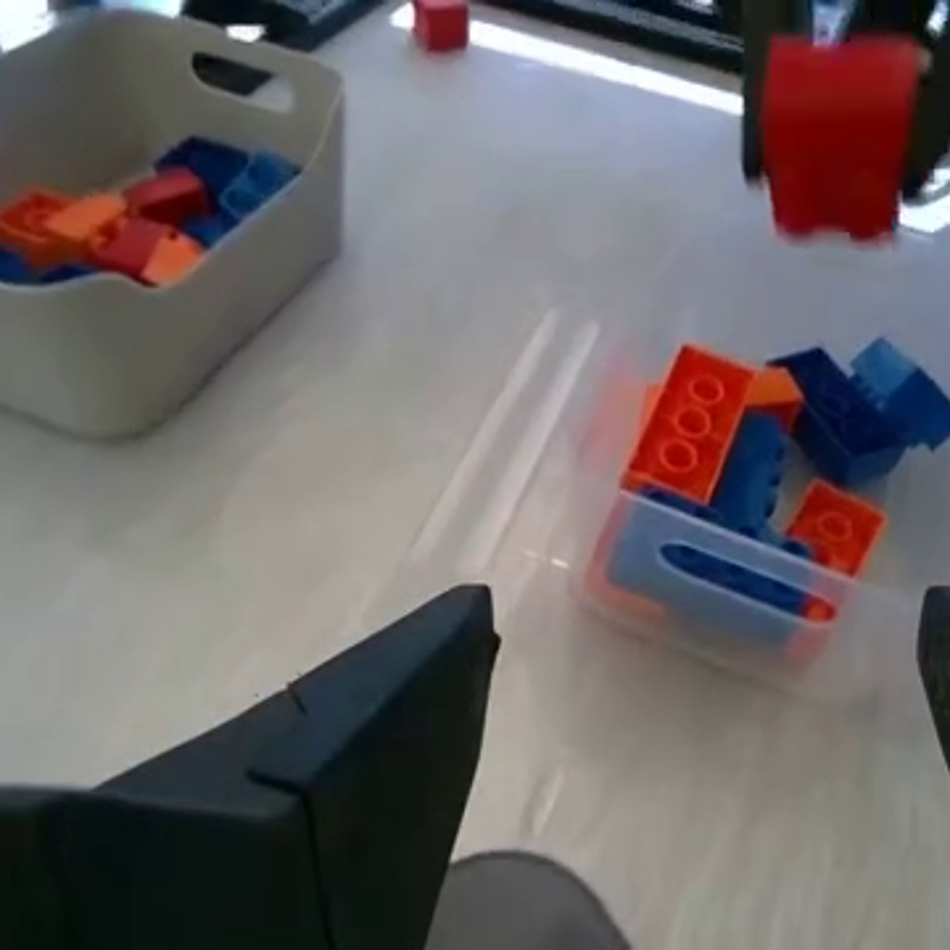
In reality, the orange block at x=687, y=436 is 3 centimetres wide.
Of the orange block at x=687, y=436 and the red block at x=840, y=88, the one in front from the camera's view is the red block.
The blue brick at x=851, y=444 lies at roughly 36 centimetres from the camera.
